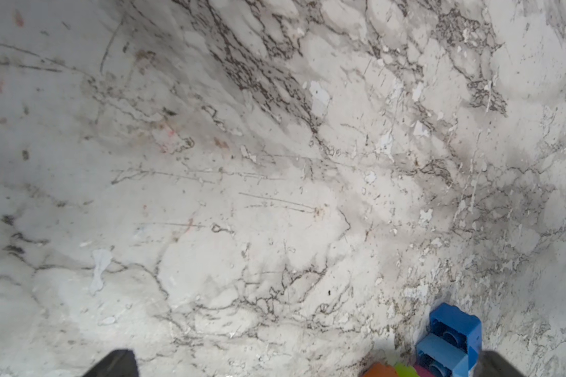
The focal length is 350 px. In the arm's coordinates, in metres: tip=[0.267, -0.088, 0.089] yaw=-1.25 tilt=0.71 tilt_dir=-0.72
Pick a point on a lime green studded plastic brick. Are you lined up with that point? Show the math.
Lime green studded plastic brick: at (406, 372)
Spot straight below the gripper: (198, 270)
Offset right in the image ≈ 0.139 m
Offset up in the image ≈ -0.100 m
Image right, in the arm's axes = (cos(yaw), sin(yaw)) = (cos(-1.25), sin(-1.25)) = (0.315, -0.949)
Image up, in the arm's axes = (-sin(yaw), cos(yaw)) = (0.949, 0.315)
Move = offset right × image right + offset up × image up = 0.139 × (0.315, -0.949) + (-0.100) × (0.949, 0.315) = (-0.051, -0.163) m
Target = tip + move = (0.267, -0.088) + (-0.051, -0.163) = (0.216, -0.251) m
Distance to move = √((-0.051)² + (-0.163)²) = 0.171 m
Lined up (within 0.02 m)? 0.171 ≥ 0.02, so no
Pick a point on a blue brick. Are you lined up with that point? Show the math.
Blue brick: at (447, 361)
Spot straight below the gripper: (198, 270)
Offset right in the image ≈ 0.168 m
Offset up in the image ≈ -0.097 m
Image right, in the arm's axes = (cos(yaw), sin(yaw)) = (cos(-1.25), sin(-1.25)) = (0.315, -0.949)
Image up, in the arm's axes = (-sin(yaw), cos(yaw)) = (0.949, 0.315)
Move = offset right × image right + offset up × image up = 0.168 × (0.315, -0.949) + (-0.097) × (0.949, 0.315) = (-0.039, -0.190) m
Target = tip + move = (0.267, -0.088) + (-0.039, -0.190) = (0.228, -0.278) m
Distance to move = √((-0.039)² + (-0.190)²) = 0.194 m
Lined up (within 0.02 m)? 0.194 ≥ 0.02, so no
